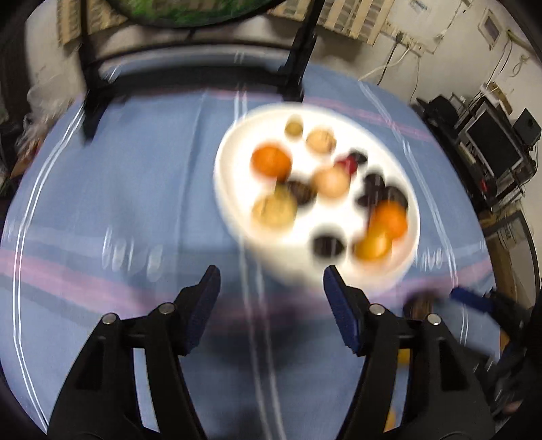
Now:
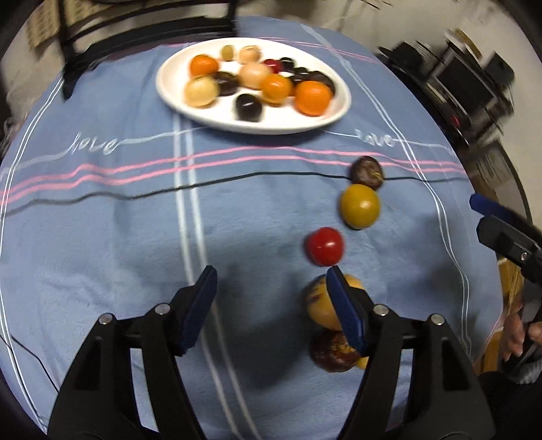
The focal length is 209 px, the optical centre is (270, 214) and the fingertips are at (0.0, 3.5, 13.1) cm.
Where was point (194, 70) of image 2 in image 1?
[260, 165]
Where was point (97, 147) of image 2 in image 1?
[137, 261]
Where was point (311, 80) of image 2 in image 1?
[388, 198]
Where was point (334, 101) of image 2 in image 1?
[408, 227]
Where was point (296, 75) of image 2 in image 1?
[372, 187]
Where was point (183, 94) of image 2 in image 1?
[252, 215]
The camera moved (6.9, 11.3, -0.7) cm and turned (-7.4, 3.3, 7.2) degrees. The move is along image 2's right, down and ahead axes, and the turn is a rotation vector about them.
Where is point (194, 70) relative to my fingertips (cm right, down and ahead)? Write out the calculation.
Same point in image 1: (260, 165)
Lens distortion: too large to triangulate
Depth ≈ 20.6 cm
Right of the camera ≈ -9.7 cm
Down from the camera ≈ -18.5 cm
From the fingertips = (right, down, depth) − fingertips = (-9.7, -18.5, 20.6) − (0.0, 3.5, 13.1) = (-9.7, -22.0, 7.5) cm
Between the fingers? no
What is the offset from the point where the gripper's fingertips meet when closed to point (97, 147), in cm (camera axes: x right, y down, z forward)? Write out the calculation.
Same point in image 1: (137, 261)
Lens distortion: too large to triangulate
Depth ≈ 16.3 cm
Right of the camera ≈ -19.4 cm
Down from the camera ≈ -7.6 cm
From the fingertips = (right, down, depth) − fingertips = (-19.4, -7.6, 16.3) − (0.0, 3.5, 13.1) = (-19.4, -11.1, 3.2) cm
Between the fingers? no
